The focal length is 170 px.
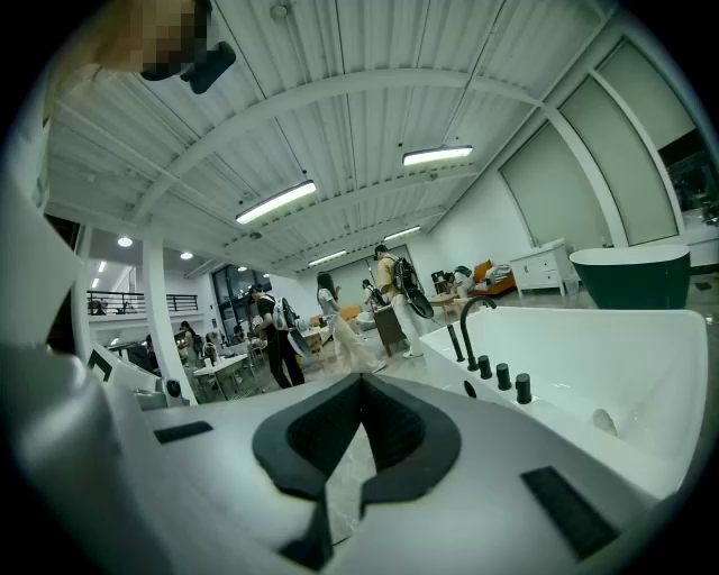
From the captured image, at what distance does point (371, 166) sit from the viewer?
7.746ft

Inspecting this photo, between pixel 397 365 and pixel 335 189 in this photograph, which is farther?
pixel 335 189

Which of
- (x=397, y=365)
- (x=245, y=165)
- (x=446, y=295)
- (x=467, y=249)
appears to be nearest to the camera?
(x=245, y=165)

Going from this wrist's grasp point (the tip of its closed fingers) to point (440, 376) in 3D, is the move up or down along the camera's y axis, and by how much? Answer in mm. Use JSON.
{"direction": "down", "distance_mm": 547}

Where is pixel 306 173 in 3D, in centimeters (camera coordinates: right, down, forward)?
(-79.3, -161.6, 205.5)

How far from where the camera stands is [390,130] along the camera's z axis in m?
1.732

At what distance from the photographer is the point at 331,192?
8.870ft

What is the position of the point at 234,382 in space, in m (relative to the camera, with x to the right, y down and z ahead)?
(-2.178, 1.598, 2.257)

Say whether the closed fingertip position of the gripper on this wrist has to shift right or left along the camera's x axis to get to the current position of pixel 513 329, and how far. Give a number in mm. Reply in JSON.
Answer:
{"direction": "right", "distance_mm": 1148}

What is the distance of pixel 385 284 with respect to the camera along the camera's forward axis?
7.585 ft

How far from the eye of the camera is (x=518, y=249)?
2.845 meters

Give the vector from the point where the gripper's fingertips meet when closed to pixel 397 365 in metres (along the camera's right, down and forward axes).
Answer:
(0.487, 1.022, 2.113)

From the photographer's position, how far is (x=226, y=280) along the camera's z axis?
5.137 meters

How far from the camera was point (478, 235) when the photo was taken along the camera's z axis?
3.933 m

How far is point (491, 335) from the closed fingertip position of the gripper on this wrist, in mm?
1571

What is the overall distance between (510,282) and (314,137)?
4.497 m

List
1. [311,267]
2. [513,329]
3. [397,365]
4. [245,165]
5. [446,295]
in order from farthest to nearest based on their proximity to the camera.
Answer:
[311,267], [446,295], [397,365], [245,165], [513,329]

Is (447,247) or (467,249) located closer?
(467,249)

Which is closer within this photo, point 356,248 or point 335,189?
point 335,189

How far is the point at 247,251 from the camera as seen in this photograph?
3433mm

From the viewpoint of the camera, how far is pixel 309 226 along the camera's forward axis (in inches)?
140.82

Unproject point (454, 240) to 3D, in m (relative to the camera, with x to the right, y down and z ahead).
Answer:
(2.978, -1.544, 5.015)

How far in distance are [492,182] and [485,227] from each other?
1121 mm

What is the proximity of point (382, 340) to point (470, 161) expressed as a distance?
398.3cm

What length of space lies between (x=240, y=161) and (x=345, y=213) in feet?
7.978

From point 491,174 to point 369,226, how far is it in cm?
333.5

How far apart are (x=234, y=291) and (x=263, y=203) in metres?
4.715
